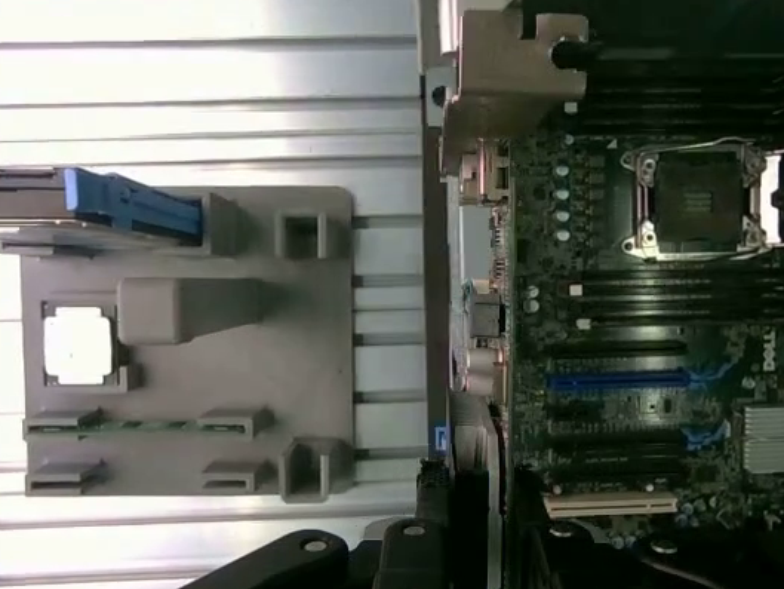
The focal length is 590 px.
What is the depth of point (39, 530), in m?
0.40
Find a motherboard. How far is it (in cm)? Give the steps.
Pixel: (697, 226)
Edge pixels: (697, 70), (697, 525)
Apparent size = 525 - 70 = 455 px
Physical size: about 30.0 cm
Depth = focal length * physical size / apparent size = 590 * 30.0 / 455 = 38.9 cm
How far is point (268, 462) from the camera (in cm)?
39.7
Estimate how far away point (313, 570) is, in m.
0.09
